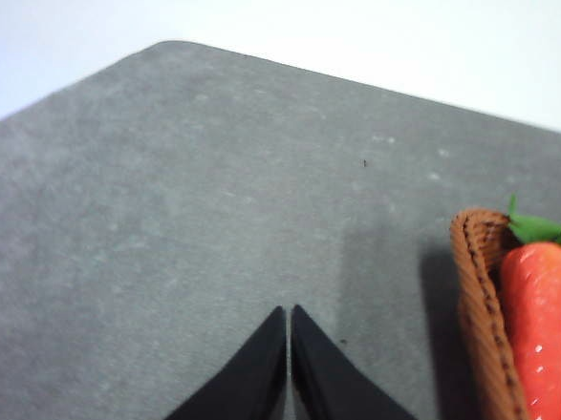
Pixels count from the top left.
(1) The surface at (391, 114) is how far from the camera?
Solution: 0.628 metres
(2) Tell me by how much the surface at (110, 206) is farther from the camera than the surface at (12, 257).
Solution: 0.058 metres
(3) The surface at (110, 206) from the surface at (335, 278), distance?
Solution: 0.183 metres
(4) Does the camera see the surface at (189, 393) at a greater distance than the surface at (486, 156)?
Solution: nope
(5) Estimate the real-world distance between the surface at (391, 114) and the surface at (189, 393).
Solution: 0.508 metres
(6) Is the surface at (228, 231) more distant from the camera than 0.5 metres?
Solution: nope
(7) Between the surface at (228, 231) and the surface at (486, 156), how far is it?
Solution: 0.390 metres
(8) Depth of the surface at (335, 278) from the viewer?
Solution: 0.321 metres
